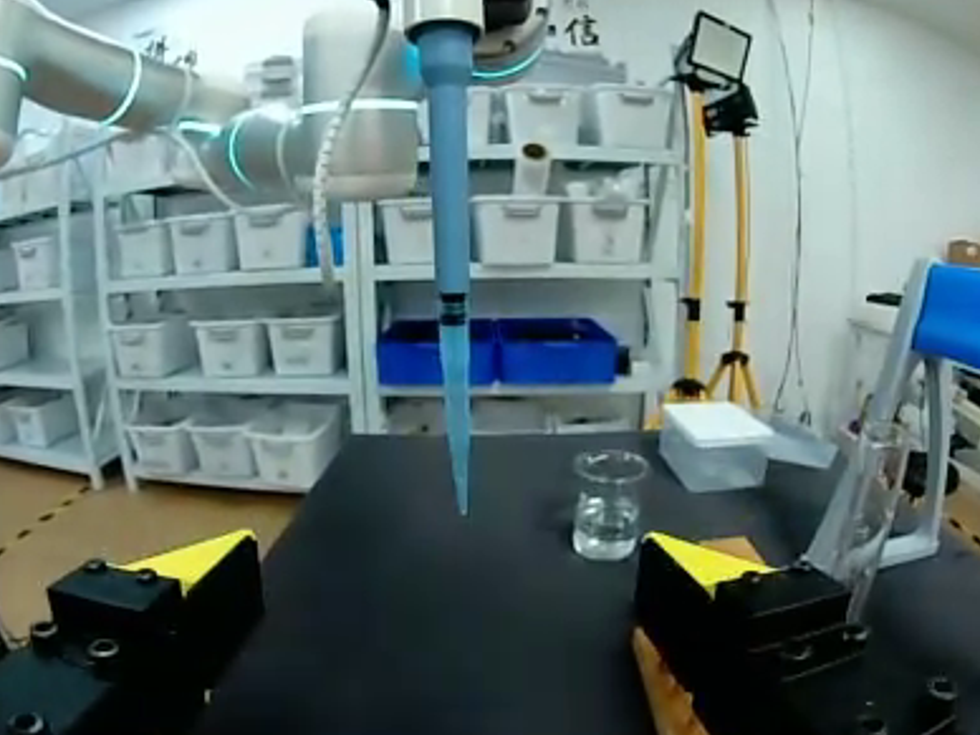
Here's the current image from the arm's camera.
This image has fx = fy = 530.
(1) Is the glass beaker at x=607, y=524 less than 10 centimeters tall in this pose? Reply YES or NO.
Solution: YES
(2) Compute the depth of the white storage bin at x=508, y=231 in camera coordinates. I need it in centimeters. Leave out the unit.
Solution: 173.3
